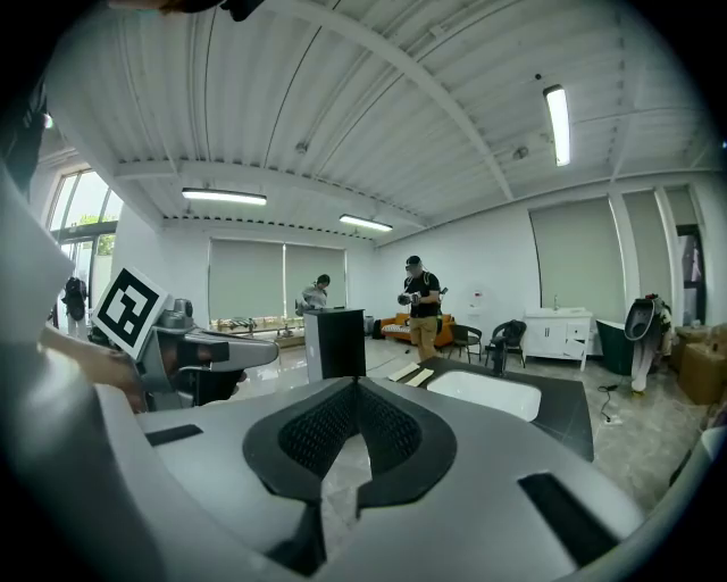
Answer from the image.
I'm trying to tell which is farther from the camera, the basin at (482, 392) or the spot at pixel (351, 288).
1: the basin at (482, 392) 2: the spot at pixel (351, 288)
2
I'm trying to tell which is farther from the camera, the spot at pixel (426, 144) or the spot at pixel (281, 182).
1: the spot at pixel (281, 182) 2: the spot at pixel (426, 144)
1
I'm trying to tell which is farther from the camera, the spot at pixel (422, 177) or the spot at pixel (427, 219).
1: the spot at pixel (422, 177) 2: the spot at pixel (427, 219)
2
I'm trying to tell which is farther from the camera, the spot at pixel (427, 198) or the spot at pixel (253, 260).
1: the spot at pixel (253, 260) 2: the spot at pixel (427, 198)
1
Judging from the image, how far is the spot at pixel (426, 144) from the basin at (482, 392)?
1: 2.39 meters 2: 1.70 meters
1
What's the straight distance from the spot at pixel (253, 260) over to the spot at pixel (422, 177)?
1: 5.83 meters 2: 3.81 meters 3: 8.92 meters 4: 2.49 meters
2
